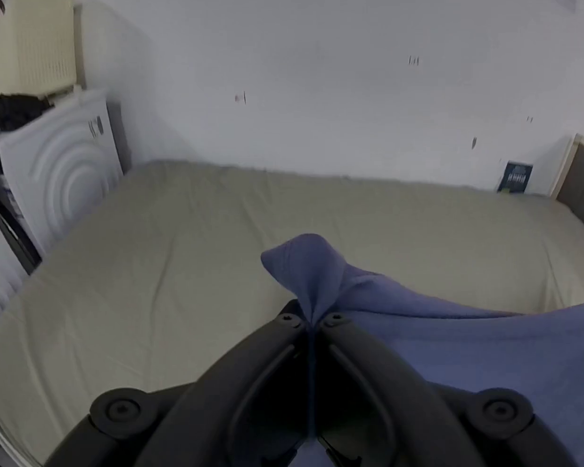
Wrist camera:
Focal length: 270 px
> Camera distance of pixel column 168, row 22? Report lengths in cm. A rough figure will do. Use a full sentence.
Pixel column 168, row 22 is at a depth of 76 cm.
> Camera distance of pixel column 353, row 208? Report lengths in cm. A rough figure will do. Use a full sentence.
Pixel column 353, row 208 is at a depth of 85 cm.
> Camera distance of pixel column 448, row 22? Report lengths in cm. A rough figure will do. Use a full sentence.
Pixel column 448, row 22 is at a depth of 63 cm.
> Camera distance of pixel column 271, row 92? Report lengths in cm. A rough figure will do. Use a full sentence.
Pixel column 271, row 92 is at a depth of 91 cm.
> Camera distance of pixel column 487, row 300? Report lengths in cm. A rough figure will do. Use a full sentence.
Pixel column 487, row 300 is at a depth of 55 cm.
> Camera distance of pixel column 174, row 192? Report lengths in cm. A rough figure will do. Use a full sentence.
Pixel column 174, row 192 is at a depth of 88 cm.
